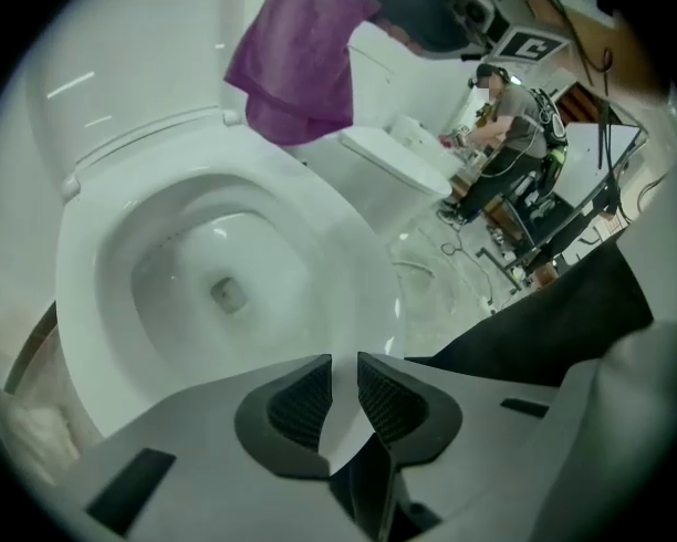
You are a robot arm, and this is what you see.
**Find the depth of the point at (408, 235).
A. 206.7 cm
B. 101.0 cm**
B

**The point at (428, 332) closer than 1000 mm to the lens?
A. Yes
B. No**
A

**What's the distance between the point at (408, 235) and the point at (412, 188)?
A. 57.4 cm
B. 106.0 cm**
A

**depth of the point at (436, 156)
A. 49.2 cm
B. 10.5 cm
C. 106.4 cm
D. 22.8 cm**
C

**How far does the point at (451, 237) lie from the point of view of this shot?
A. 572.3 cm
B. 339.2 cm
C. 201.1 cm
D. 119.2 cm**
D

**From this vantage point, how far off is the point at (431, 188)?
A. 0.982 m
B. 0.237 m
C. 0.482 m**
C

